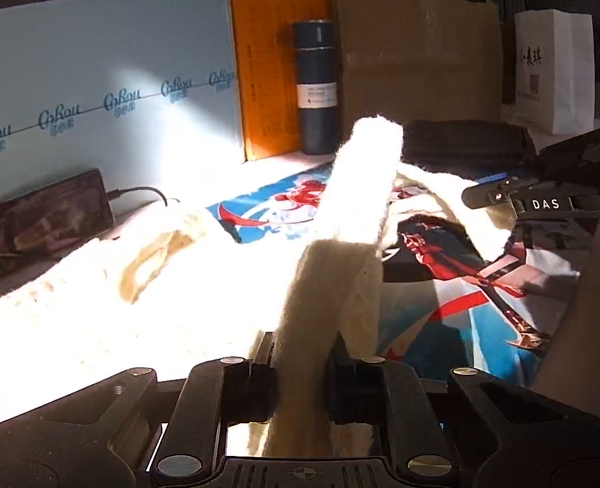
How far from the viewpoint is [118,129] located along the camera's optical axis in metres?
0.468

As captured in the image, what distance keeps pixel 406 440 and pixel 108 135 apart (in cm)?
49.1

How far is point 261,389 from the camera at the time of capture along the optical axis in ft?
0.337

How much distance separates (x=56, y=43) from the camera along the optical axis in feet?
1.233

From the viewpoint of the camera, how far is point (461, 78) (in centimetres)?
79.7

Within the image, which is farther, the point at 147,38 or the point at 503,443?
the point at 147,38

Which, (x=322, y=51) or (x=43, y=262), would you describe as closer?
(x=43, y=262)

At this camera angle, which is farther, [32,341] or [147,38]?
[147,38]

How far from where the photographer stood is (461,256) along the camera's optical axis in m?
0.320

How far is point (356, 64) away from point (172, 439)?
0.747 m

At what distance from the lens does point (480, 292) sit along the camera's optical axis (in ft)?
0.912

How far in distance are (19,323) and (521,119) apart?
38.93 inches

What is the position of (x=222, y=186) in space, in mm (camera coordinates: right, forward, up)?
(-106, 570, 77)

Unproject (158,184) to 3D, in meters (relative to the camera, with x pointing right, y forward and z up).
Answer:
(-0.186, 0.534, 0.077)

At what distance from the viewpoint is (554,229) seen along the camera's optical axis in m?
0.357

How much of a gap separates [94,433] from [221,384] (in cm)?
3.0

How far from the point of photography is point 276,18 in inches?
24.63

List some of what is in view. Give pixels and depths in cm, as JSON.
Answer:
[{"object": "phone", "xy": [44, 220], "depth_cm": 39.6}]
